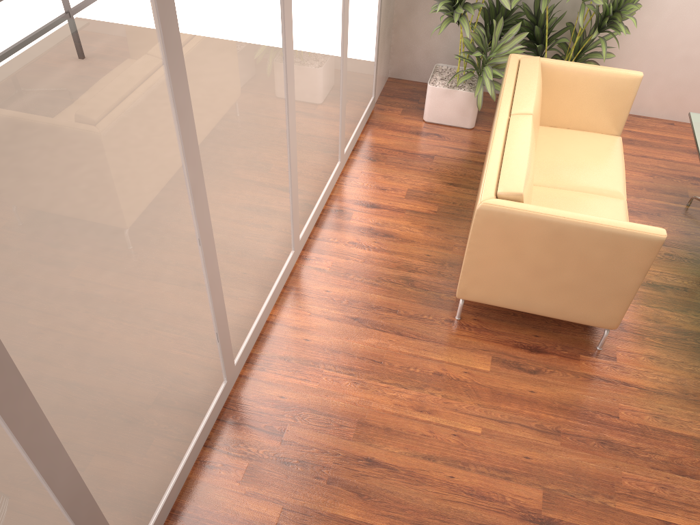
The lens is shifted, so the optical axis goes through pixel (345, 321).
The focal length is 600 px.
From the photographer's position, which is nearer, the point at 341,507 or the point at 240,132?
the point at 240,132

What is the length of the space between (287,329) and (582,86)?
255 centimetres

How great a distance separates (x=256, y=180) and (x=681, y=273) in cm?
272

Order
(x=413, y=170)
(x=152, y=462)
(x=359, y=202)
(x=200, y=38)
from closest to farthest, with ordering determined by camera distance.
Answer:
(x=200, y=38), (x=152, y=462), (x=359, y=202), (x=413, y=170)

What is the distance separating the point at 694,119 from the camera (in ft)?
13.0

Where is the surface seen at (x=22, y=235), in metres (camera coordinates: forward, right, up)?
(1.37, -0.73, 0.19)

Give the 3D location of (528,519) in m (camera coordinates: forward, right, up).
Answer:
(2.63, 0.80, -0.86)

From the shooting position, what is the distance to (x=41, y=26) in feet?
4.24

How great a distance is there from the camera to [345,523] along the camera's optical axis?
2.59 m

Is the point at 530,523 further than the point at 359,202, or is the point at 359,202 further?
the point at 359,202

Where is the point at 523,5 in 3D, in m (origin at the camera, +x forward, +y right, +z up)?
(4.64, 1.37, 2.43)

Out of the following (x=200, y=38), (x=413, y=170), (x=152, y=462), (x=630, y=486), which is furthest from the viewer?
(x=413, y=170)

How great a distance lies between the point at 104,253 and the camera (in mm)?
1702

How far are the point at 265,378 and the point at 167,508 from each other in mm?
826

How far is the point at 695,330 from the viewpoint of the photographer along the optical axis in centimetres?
343

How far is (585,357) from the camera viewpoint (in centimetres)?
327

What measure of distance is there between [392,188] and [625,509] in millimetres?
2574

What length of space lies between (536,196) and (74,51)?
9.22ft

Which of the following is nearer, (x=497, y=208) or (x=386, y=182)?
(x=497, y=208)

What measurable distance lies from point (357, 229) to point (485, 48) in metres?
1.80

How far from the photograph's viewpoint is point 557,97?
4060mm

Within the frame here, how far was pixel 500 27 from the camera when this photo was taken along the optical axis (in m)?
4.41

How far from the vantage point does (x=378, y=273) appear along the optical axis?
3.68 metres
